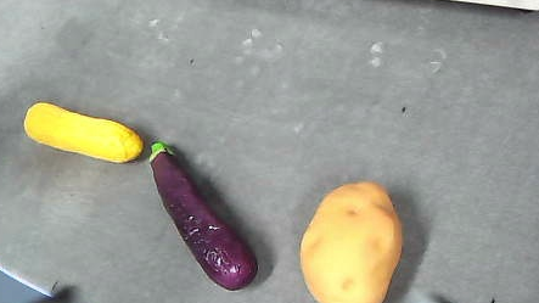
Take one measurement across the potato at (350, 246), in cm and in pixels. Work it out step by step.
Actual span ≈ 6.1 cm
Edges: (307, 231), (396, 263)
Span in pixels = sqrt((396 - 307)^2 + (263 - 231)^2) = 95 px
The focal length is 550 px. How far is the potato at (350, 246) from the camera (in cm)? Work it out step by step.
Distance from the camera = focal length * actual span / span in pixels = 550 * 6.1 / 95 = 35.3 cm
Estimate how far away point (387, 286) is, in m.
0.357
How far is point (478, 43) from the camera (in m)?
0.442
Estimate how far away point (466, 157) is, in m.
0.405
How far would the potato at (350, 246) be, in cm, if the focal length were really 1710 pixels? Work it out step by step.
Distance from the camera = focal length * actual span / span in pixels = 1710 * 6.1 / 95 = 109.8 cm
